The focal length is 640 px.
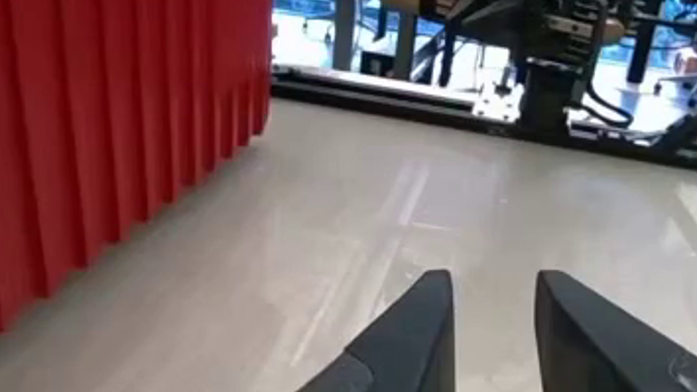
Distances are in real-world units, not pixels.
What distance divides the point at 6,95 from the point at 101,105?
67mm

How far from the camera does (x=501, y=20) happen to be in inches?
21.68

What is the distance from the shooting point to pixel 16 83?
282 millimetres

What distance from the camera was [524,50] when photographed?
556mm

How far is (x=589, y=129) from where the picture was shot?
71.2 centimetres

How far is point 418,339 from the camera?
0.256 ft

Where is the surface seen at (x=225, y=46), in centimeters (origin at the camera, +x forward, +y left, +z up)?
(47.1, 8.6, 10.7)

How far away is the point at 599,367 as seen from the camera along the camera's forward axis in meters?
0.070

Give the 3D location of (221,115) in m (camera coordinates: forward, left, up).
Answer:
(0.494, 0.093, 0.061)

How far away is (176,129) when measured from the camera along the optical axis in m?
0.423

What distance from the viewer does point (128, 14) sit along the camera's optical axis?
0.350 m

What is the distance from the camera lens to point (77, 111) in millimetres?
324

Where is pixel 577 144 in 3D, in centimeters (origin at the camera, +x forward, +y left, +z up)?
(71.3, -26.7, 6.0)
